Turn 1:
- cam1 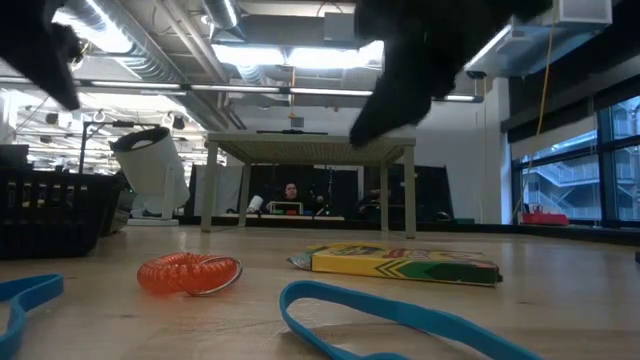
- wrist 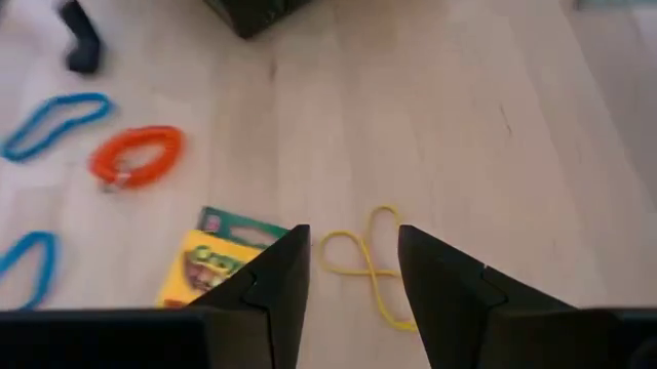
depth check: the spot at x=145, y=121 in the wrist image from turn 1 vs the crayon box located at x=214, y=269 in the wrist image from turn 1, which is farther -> spot at x=145, y=121 in the wrist image from turn 1
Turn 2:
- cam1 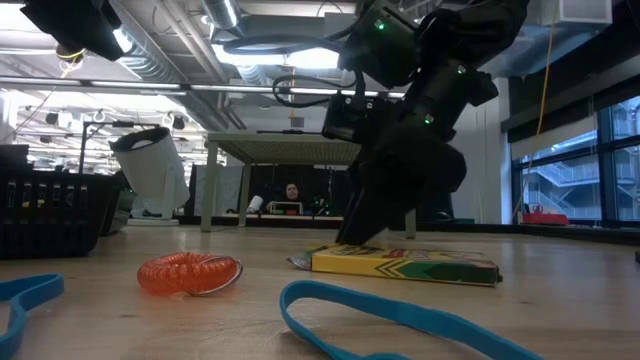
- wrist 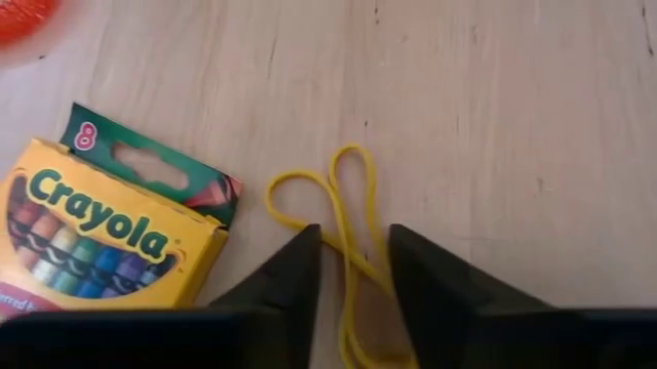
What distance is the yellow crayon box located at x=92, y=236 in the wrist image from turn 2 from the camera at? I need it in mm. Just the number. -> 99
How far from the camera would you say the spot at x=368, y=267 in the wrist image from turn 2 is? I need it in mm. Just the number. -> 106
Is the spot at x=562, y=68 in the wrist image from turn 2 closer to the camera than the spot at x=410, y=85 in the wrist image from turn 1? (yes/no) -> yes
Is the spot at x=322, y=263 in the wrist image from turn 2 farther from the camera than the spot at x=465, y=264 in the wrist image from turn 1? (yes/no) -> yes
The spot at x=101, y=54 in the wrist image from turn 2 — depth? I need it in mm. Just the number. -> 120
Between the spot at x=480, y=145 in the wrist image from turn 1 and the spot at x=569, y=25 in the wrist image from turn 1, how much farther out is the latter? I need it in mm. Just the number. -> 39
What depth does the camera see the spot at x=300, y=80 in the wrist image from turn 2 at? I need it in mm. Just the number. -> 118
